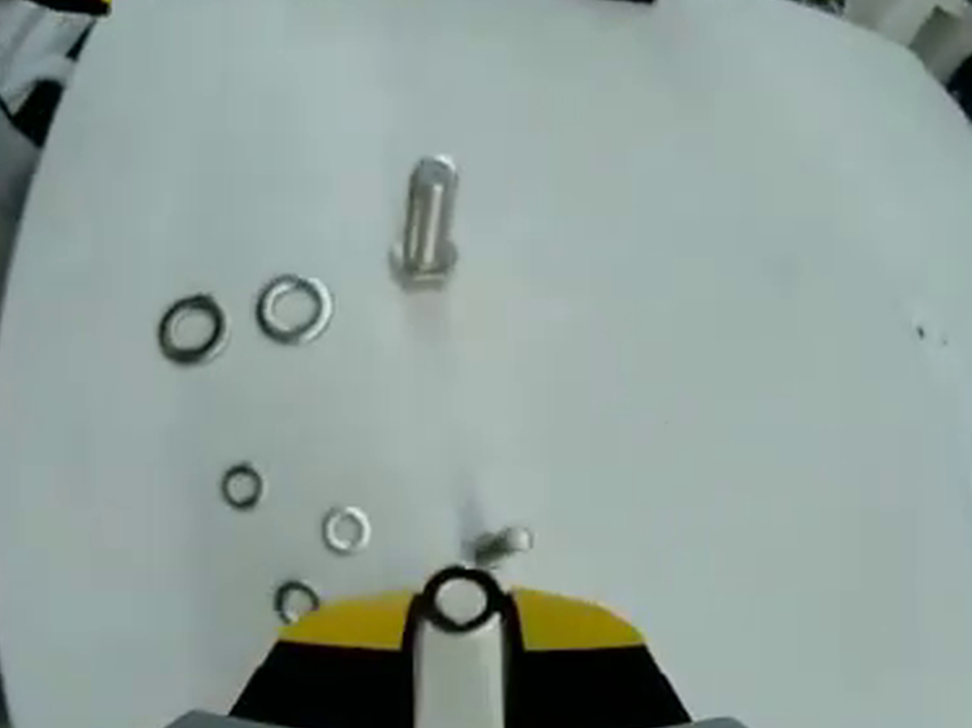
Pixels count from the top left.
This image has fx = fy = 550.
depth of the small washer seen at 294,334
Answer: Its depth is about 24.0 cm.
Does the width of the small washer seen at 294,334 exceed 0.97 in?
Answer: Yes
